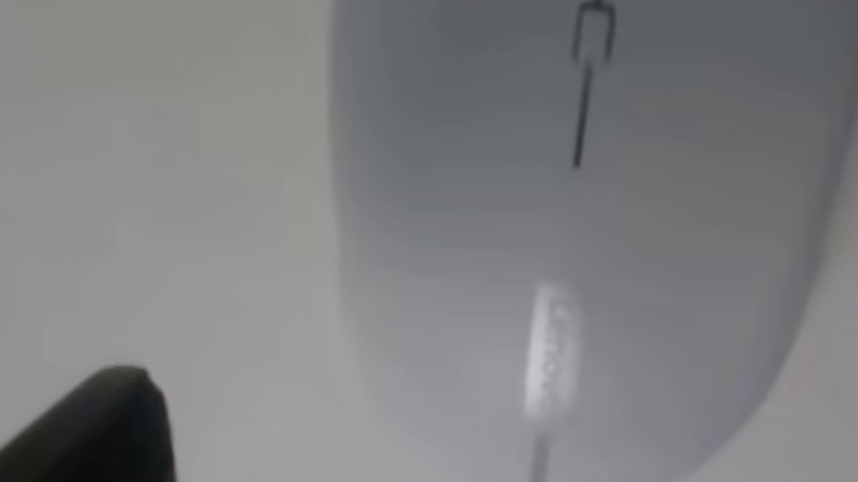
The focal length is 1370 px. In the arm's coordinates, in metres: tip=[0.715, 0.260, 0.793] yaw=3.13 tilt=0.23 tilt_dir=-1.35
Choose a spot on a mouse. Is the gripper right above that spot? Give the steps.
Mouse: at (596, 75)
Spot straight below the gripper: (606, 299)
Error right in the picture ≈ -0.001 m
Error up in the picture ≈ 0.025 m
Picture right, in the arm's axes = (cos(yaw), sin(yaw)) = (cos(3.13), sin(3.13)) = (-1.000, 0.012)
Picture up, in the arm's axes = (-sin(yaw), cos(yaw)) = (-0.012, -1.000)
Move = error right × picture right + error up × picture up = -0.001 × (-1.000, 0.012) + 0.025 × (-0.012, -1.000) = (0.001, -0.025) m
Target = tip + move = (0.715, 0.260) + (0.001, -0.025) = (0.716, 0.235) m
Distance to move = √(0.001² + (-0.025)²) = 0.025 m
Lined up (within 0.02 m)? 0.025 ≥ 0.02, so no
